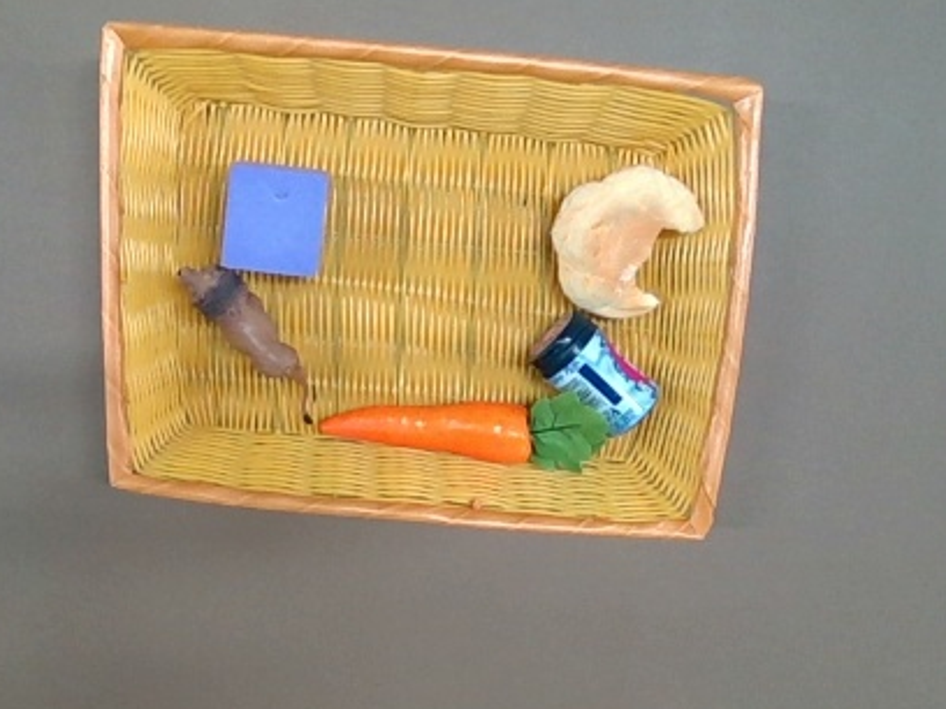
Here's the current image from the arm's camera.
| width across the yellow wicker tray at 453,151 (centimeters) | 39 |
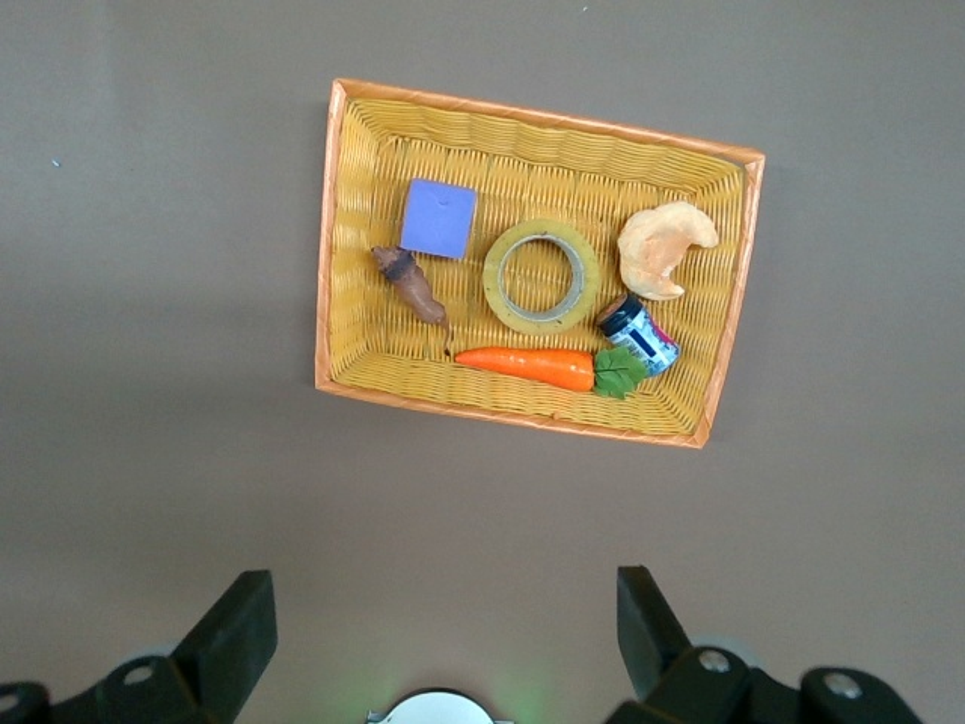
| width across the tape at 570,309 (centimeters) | 11 |
